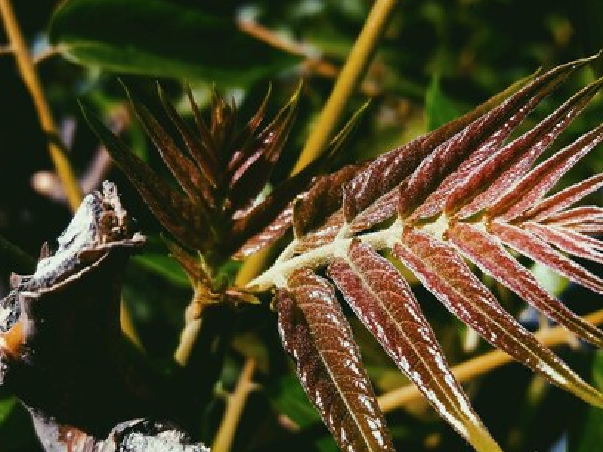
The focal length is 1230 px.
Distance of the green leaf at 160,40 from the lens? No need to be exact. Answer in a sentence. It's about 31cm away.
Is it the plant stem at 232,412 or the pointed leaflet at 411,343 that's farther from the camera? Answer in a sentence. It would be the plant stem.
